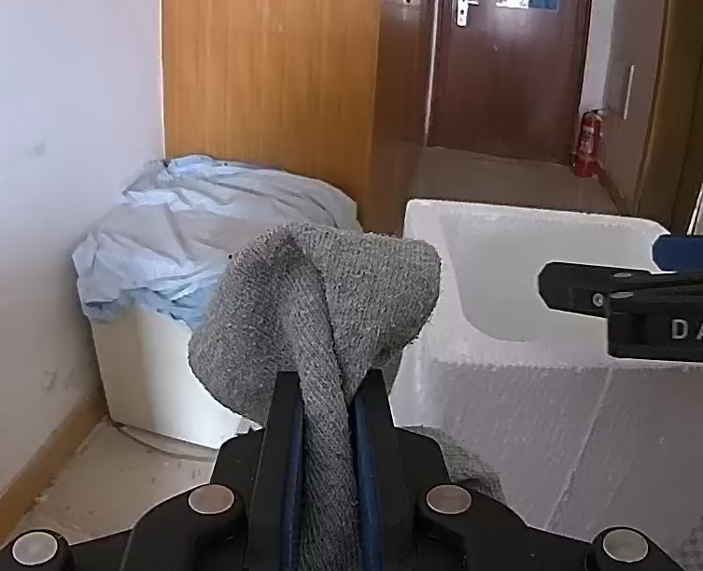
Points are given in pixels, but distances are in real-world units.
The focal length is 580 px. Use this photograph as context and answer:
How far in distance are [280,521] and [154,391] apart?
1315 mm

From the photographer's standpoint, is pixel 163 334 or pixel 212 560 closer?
pixel 212 560

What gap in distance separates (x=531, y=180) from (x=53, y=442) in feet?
10.023

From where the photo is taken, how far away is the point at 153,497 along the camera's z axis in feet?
3.950

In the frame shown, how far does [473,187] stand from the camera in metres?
3.205

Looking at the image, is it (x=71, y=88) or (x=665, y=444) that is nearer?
(x=665, y=444)

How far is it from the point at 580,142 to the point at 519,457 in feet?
12.259

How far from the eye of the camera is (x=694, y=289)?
5.95 inches

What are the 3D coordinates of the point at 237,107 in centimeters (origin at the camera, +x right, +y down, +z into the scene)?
(-30.2, -47.1, 145.7)

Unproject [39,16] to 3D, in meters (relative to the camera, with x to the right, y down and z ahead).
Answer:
(-0.609, -0.517, 0.911)

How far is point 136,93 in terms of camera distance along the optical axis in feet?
4.369

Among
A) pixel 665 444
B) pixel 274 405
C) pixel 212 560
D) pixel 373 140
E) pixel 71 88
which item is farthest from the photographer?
pixel 373 140

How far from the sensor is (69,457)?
125.7 centimetres

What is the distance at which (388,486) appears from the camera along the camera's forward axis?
79mm

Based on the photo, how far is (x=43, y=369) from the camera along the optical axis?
114.2 centimetres

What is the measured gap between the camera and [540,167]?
145.32 inches

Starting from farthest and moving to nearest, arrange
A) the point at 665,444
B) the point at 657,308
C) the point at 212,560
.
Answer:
1. the point at 665,444
2. the point at 657,308
3. the point at 212,560

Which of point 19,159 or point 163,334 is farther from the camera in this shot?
point 163,334

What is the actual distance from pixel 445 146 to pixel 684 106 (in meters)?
1.779

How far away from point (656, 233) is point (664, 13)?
2760mm

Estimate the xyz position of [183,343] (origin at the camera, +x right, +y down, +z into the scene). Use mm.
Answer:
(-358, 128, 1191)

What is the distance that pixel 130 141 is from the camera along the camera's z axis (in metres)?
1.350
